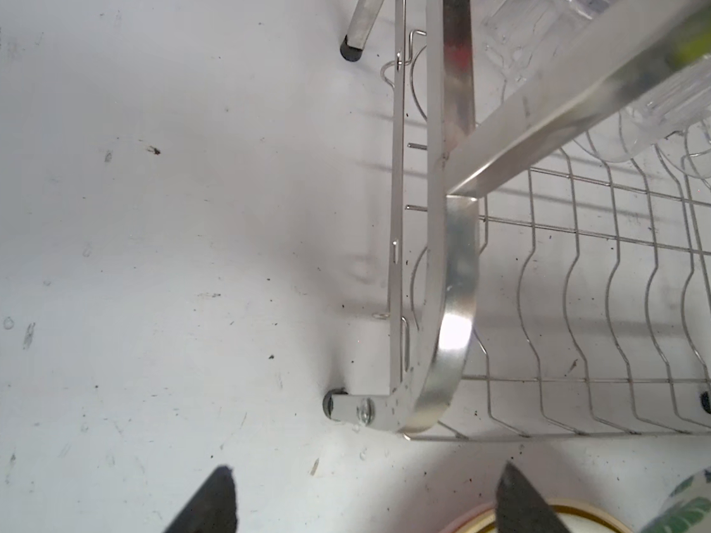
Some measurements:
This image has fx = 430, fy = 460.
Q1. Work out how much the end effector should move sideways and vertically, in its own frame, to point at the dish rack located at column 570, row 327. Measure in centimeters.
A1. It's 15.5 centimeters to the right and 10.6 centimeters down in the gripper's frame.

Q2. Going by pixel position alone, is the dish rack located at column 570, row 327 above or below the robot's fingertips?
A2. The dish rack located at column 570, row 327 appears above the robot's fingertips in the picture.

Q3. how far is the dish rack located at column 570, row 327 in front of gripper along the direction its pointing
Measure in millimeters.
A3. The dish rack located at column 570, row 327: 190 millimeters.

